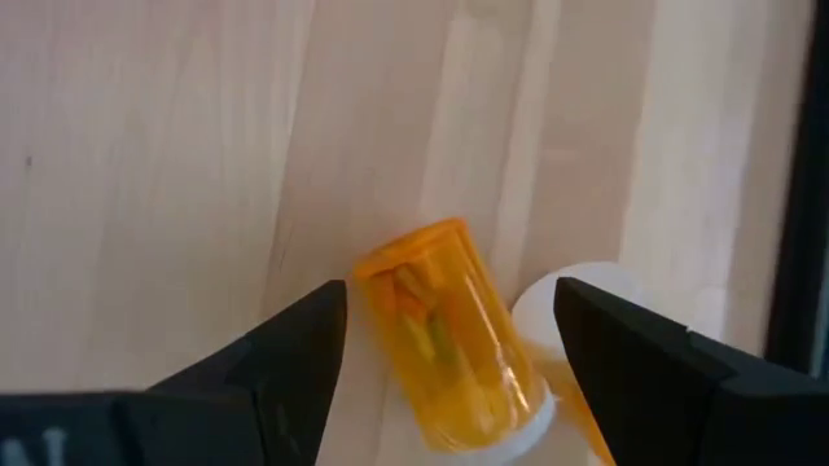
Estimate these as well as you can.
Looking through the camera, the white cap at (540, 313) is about 157 millimeters away.
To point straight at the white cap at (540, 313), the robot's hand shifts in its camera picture down.
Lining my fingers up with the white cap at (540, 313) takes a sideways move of 37 millimeters right.
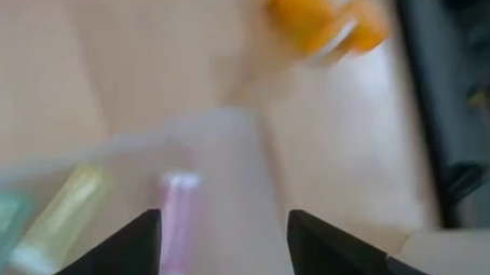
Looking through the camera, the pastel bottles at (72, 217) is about 206 millimeters away.
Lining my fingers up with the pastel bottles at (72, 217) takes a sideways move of 85 millimeters left.
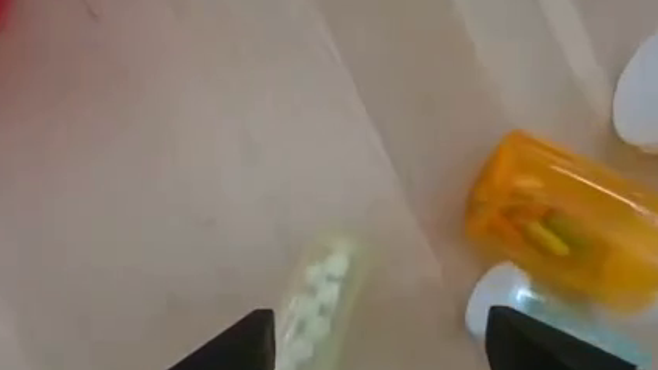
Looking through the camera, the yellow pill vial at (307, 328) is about 171 millimeters away.
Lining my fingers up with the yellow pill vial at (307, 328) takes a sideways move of 22 millimeters left.
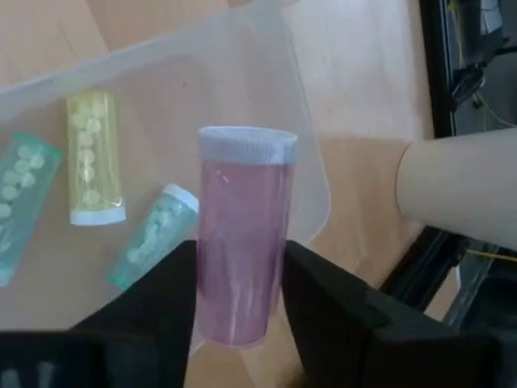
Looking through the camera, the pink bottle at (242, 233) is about 89 millimeters away.
